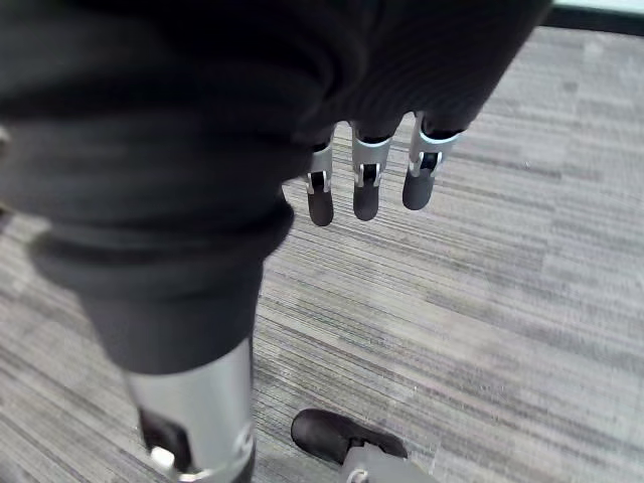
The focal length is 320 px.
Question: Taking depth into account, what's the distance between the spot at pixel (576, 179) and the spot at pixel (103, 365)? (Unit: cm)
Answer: 95.2

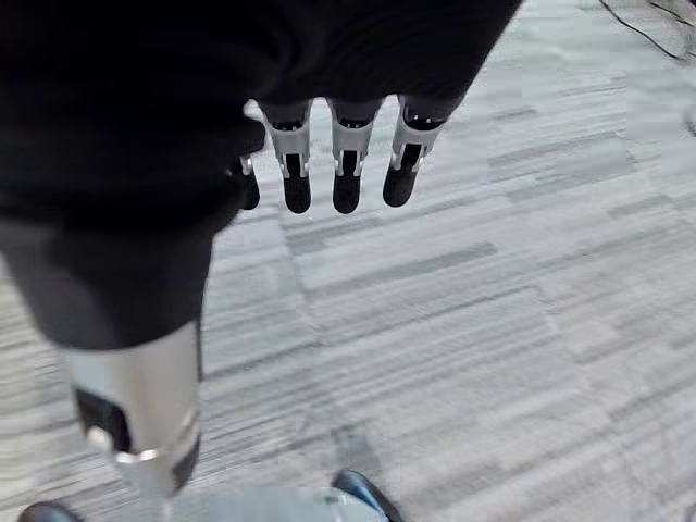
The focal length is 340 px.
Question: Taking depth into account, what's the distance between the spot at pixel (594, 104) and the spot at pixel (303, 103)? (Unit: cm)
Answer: 101.8

